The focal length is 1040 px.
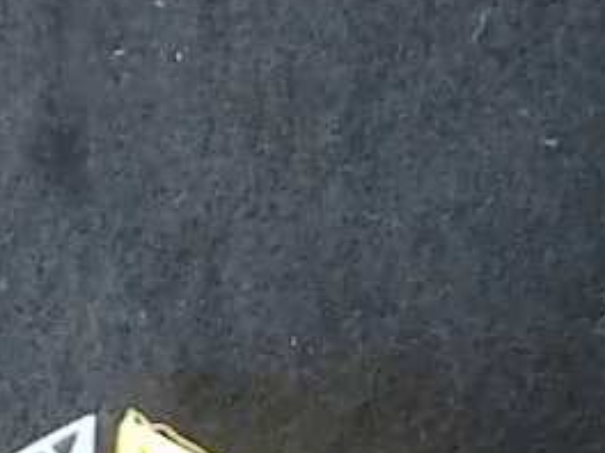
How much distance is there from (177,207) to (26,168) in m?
0.024

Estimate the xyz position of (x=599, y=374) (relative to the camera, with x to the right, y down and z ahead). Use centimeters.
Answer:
(4.1, 2.1, 15.3)

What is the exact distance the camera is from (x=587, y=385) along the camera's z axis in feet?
0.500

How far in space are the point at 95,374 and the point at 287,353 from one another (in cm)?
2.9

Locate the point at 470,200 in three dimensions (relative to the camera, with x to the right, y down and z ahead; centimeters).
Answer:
(2.4, -0.4, 15.5)

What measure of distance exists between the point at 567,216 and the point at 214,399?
5.6 cm

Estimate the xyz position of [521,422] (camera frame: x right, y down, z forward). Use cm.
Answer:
(3.1, 2.8, 15.2)

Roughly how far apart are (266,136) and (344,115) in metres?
0.012

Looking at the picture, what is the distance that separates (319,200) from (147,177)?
0.026m

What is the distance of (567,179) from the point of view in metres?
0.155

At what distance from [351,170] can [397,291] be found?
19 millimetres

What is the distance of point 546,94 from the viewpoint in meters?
0.157

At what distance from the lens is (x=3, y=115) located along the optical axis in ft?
0.507

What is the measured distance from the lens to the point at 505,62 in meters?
0.157

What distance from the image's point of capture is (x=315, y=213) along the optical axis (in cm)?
15.5

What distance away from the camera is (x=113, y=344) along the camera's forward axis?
14.9 cm

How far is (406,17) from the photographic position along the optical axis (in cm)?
15.8

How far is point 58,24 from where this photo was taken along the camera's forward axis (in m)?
0.157
